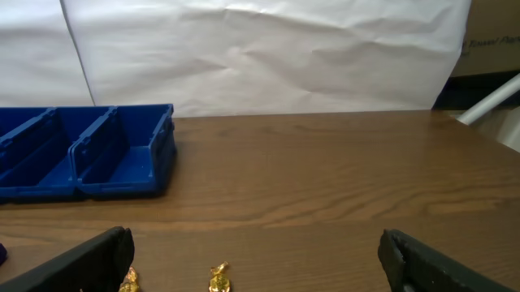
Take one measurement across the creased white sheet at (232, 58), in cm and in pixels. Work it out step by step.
Physical size ≈ 80.6 cm
Edge pixels: (82, 58), (457, 58)
Apparent size = 457 - 82 = 375 px
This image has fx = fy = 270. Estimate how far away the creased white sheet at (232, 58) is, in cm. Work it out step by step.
Distance from the camera = focal length * physical size / apparent size = 270 * 80.6 / 375 = 58.0 cm
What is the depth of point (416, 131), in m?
0.56
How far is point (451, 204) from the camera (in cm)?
36.2
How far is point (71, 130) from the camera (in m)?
0.46
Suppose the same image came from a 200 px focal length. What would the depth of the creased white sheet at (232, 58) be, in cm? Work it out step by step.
Distance from the camera = focal length * physical size / apparent size = 200 * 80.6 / 375 = 43.0 cm
